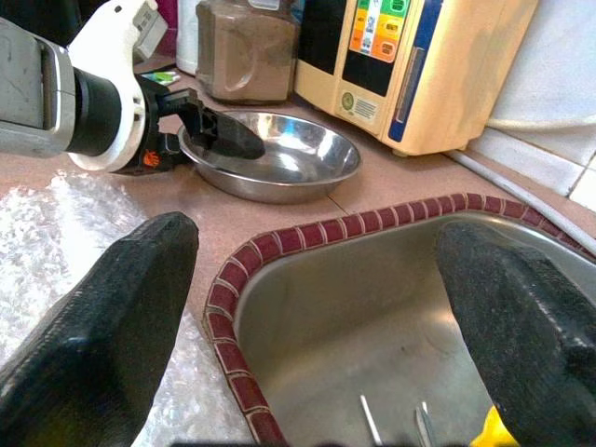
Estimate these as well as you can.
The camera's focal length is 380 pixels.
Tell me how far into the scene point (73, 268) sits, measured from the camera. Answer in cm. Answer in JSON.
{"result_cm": 16.7}
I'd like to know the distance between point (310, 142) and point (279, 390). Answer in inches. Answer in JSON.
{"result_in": 9.1}
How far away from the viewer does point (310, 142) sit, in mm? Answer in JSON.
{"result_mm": 368}
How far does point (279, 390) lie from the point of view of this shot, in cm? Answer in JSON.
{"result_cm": 32.2}
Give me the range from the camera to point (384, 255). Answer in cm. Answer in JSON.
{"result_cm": 33.2}
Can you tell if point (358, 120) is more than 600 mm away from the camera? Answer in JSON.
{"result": false}
